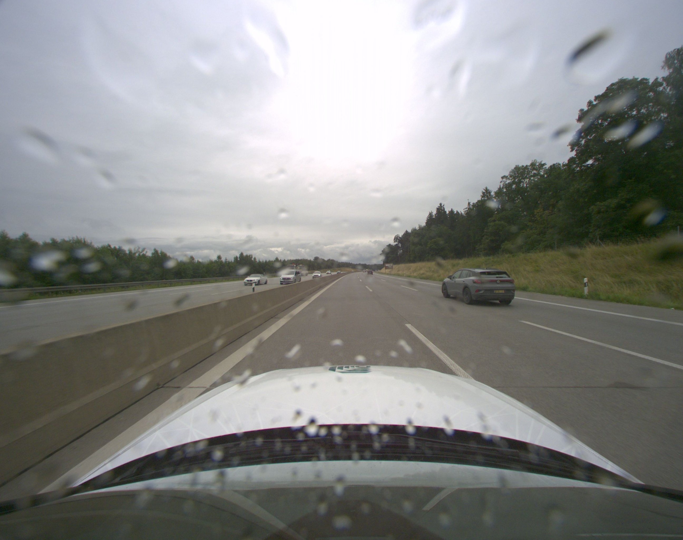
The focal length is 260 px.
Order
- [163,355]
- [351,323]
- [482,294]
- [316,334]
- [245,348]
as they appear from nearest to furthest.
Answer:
[163,355], [245,348], [316,334], [351,323], [482,294]

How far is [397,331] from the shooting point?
21.2 feet

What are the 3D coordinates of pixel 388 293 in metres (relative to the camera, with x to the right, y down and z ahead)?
(2.82, 1.62, 17.06)

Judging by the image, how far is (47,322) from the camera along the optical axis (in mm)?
9053

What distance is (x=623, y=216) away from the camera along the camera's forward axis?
25.3 metres

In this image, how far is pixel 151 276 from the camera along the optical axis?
6761cm

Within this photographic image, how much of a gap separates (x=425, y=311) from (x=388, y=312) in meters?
1.56

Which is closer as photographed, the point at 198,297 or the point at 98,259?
the point at 198,297

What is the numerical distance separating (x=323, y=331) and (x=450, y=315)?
15.2 ft

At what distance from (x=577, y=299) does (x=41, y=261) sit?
246 ft

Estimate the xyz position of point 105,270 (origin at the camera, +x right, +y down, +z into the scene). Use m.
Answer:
(-52.43, 0.37, 55.51)

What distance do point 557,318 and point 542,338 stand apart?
10.2 feet

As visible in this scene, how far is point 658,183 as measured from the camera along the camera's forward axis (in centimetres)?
2532

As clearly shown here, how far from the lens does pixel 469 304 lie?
11196 mm

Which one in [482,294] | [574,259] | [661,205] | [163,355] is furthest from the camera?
[661,205]

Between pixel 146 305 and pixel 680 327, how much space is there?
20.0m

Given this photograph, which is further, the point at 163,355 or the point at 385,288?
the point at 385,288

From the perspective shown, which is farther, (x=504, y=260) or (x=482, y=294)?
(x=504, y=260)

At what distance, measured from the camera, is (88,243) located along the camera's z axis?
52419mm

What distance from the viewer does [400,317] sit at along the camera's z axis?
8.14m

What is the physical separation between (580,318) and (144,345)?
35.4 feet

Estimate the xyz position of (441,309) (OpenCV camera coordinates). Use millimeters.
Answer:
(3678, 1560, 9833)

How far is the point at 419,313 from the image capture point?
9.08 metres
